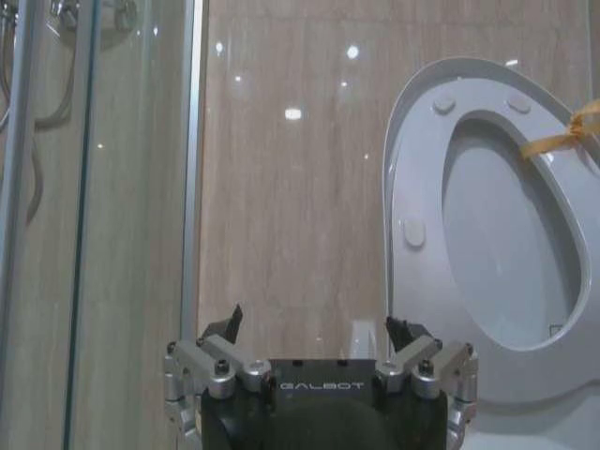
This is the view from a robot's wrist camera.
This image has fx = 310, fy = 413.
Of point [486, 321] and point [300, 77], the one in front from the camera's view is point [486, 321].
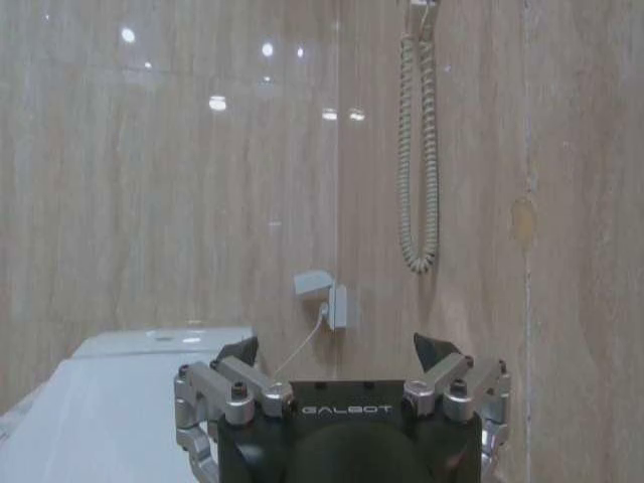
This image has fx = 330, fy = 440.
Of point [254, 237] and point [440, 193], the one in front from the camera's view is point [440, 193].
